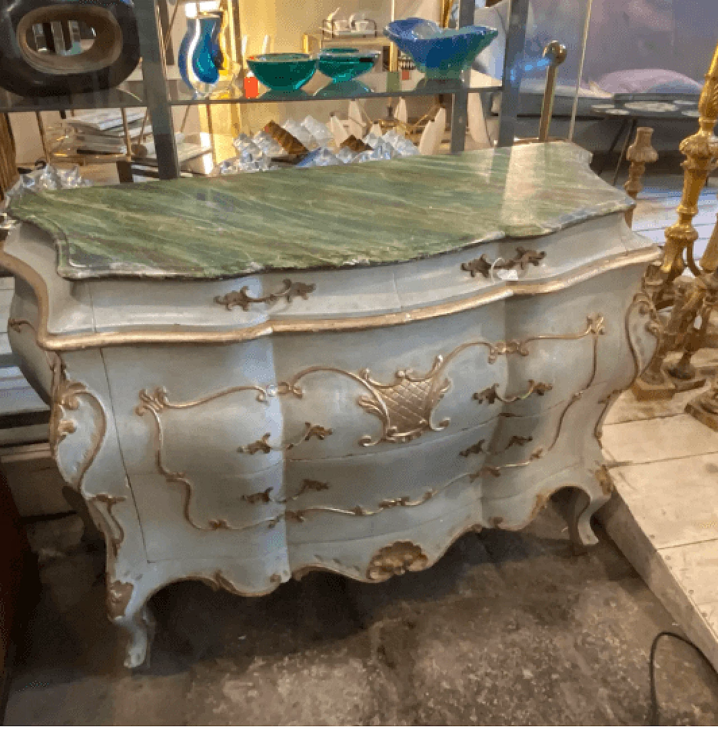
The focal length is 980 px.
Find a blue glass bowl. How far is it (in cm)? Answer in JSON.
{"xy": [440, 44], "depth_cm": 273.2}
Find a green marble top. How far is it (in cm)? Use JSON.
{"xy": [321, 212], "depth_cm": 234.1}
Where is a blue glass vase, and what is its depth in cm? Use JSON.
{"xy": [206, 55], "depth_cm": 266.9}
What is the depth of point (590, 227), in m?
2.368
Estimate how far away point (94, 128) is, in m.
2.750
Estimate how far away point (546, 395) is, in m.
2.400
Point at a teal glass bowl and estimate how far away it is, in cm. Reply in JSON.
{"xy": [282, 70], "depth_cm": 268.1}
